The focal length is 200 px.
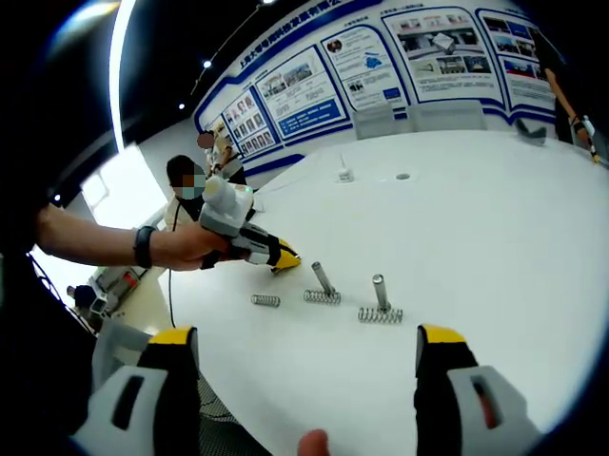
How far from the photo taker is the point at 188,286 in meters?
0.456

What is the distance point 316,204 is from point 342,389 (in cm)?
44.7

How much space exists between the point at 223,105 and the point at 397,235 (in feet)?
12.874

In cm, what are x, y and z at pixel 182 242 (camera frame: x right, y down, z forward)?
(-17.6, 1.0, 24.1)

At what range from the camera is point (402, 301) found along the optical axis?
21.4 cm

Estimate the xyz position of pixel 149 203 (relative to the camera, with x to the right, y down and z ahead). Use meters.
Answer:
(-3.320, -0.668, 3.209)

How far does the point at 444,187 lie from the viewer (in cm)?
35.9

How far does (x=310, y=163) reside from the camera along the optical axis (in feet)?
3.193

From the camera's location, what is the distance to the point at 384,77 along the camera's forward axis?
4.721 feet

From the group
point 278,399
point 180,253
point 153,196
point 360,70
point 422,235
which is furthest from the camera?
point 153,196

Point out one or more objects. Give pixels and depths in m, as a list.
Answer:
- table [457, 218]: 0.274 m
- loose spring [265, 300]: 0.306 m

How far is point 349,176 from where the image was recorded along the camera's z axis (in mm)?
554

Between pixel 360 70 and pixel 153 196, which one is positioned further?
pixel 153 196

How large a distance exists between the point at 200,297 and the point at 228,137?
3871mm

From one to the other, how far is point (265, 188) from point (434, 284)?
83.8 cm

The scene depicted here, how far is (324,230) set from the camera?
41.7 cm

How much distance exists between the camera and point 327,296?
0.269 m

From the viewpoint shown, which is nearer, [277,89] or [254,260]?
[254,260]
